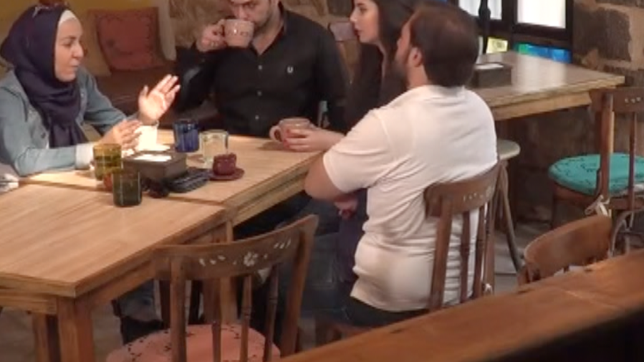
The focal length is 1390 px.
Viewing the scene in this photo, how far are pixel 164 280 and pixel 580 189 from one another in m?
1.84

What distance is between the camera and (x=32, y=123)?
387 cm

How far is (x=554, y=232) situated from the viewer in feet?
8.71

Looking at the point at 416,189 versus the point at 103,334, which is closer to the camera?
the point at 416,189

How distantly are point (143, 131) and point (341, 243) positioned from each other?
614 millimetres

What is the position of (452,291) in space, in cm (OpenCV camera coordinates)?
(32, 27, 335)

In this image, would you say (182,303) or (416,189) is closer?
(182,303)

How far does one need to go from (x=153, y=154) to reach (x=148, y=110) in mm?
424

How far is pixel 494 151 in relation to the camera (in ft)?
11.1

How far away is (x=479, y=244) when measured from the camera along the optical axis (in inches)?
129

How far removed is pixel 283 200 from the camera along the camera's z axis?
150 inches

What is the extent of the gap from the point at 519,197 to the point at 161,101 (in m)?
1.95

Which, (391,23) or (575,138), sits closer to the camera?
(391,23)

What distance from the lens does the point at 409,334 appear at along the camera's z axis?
5.76ft

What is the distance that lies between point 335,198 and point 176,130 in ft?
1.86

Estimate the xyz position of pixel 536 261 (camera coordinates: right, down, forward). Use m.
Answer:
(0.40, 0.15, 2.56)

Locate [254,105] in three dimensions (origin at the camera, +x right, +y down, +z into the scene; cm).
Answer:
(-21, -24, 439)

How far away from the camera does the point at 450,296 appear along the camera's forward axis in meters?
3.35

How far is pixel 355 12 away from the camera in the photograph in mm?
4048

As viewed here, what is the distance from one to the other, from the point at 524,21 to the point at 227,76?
1.43 meters

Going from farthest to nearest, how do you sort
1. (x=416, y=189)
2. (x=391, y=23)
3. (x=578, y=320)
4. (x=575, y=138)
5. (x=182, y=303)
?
(x=575, y=138) > (x=391, y=23) > (x=416, y=189) > (x=182, y=303) > (x=578, y=320)

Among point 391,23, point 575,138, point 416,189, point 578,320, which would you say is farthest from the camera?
point 575,138

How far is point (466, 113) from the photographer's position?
10.8 feet
